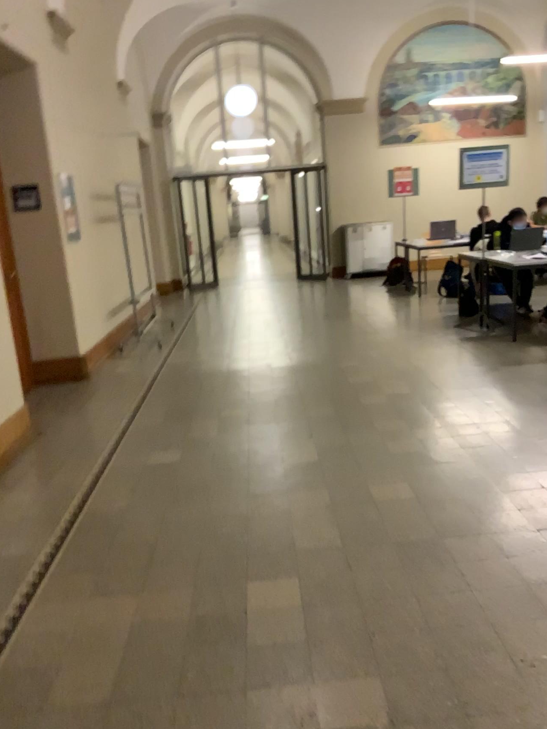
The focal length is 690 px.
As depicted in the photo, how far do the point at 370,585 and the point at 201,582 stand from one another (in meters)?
0.66

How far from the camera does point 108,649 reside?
91.1 inches

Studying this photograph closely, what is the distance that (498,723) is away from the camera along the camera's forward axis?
1792mm

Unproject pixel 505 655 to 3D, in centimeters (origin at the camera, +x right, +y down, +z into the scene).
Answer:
(70, 88, 206)

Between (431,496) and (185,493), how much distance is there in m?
1.26

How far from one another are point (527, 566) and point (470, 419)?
1778 millimetres

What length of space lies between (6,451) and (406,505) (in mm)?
2585

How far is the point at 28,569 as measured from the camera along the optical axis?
9.64 ft

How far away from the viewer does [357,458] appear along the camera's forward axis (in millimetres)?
3826

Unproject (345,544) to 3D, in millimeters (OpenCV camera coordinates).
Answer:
(301, 753, 2860)

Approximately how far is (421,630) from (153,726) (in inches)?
35.0

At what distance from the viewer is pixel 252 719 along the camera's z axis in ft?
6.28

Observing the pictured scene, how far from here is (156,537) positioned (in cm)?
311

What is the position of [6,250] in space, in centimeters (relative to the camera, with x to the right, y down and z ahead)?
(-175, -75, 453)

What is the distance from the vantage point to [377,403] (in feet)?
15.7

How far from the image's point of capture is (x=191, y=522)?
324 centimetres

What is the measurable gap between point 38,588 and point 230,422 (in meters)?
2.07

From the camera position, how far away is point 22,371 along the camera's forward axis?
458 centimetres
